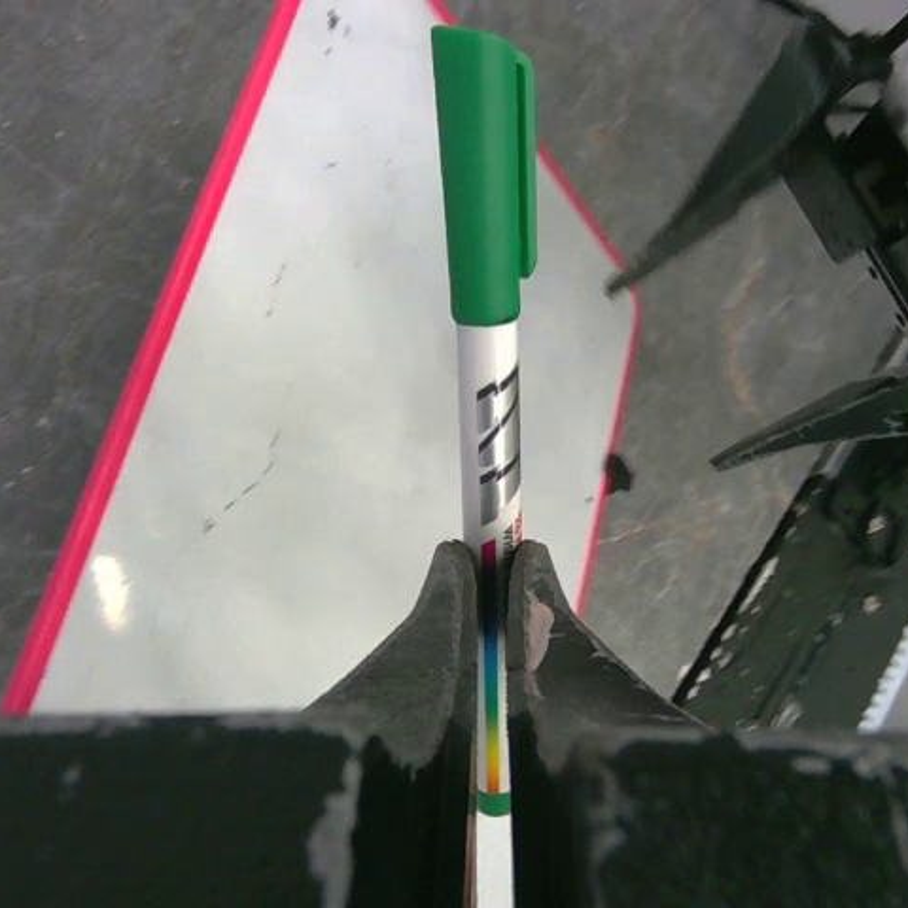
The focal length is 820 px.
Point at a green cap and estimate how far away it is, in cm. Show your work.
Pixel: (479, 67)
Opposite edges: (443, 177), (534, 170)
Size in pixels = sqrt((534 - 443)**2 + (177 - 170)**2) = 91 px
Real size ~ 1.3 cm
Distance = focal length * real size / size in pixels = 820 * 1.3 / 91 = 11.7 cm
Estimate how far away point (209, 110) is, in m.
0.483
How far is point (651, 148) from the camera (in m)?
0.586
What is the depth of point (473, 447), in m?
0.133
